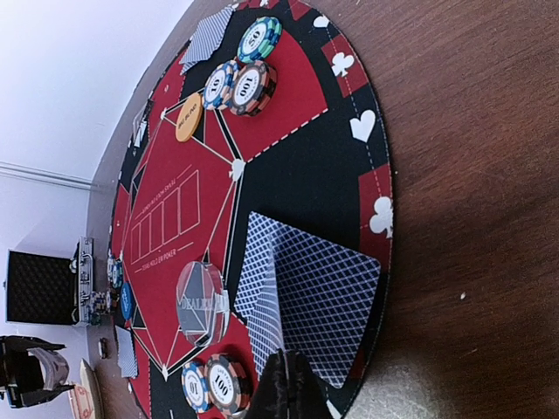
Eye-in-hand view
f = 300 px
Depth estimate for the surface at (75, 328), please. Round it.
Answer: 65cm
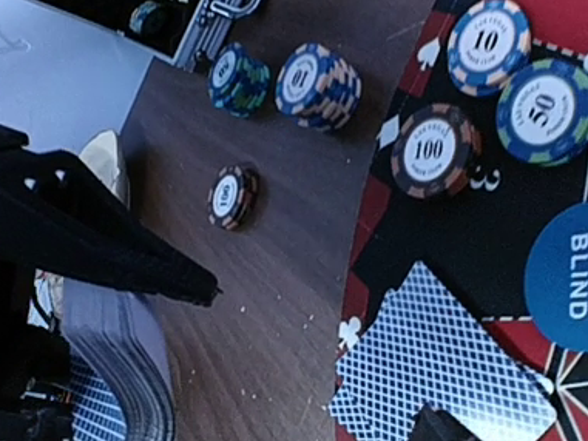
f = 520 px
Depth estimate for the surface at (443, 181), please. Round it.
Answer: 20cm
